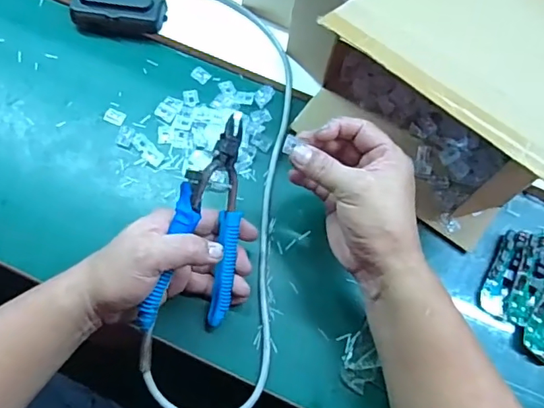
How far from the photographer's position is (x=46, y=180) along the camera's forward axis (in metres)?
0.50

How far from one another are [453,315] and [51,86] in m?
0.47

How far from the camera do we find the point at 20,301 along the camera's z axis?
390 mm

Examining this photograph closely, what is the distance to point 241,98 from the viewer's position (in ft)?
1.82

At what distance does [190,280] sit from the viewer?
464mm

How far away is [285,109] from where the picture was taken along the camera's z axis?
1.795ft

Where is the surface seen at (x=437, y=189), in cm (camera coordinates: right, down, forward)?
(16.9, -1.6, 52.8)

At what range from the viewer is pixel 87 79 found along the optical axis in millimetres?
555

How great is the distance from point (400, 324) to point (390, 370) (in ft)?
0.14

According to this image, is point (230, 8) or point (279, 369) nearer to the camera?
point (279, 369)

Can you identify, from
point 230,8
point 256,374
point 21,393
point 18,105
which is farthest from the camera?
point 230,8

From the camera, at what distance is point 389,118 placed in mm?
550

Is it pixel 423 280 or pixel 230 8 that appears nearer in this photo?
pixel 423 280

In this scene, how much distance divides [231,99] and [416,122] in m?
0.20

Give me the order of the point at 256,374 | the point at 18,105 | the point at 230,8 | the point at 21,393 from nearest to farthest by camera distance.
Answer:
1. the point at 21,393
2. the point at 256,374
3. the point at 18,105
4. the point at 230,8

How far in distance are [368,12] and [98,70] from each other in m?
0.30

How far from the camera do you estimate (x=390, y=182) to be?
40.2 cm

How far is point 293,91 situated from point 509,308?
307 millimetres

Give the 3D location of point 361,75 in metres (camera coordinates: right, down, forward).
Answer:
(0.099, -0.144, 0.565)

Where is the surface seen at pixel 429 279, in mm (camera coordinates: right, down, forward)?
(120, 58, 398)

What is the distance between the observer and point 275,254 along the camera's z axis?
0.50m

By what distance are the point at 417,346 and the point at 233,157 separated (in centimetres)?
21.2

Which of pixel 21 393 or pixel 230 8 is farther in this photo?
pixel 230 8
